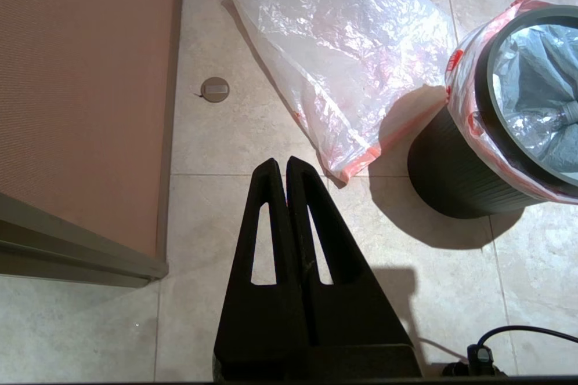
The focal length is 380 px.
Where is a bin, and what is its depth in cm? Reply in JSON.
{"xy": [449, 174], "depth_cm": 62.1}
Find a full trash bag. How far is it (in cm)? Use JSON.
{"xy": [545, 119], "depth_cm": 59.5}
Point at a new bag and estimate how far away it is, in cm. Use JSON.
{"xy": [348, 60], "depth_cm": 77.8}
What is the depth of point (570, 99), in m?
0.570
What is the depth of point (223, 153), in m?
0.745
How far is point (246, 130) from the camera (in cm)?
75.7
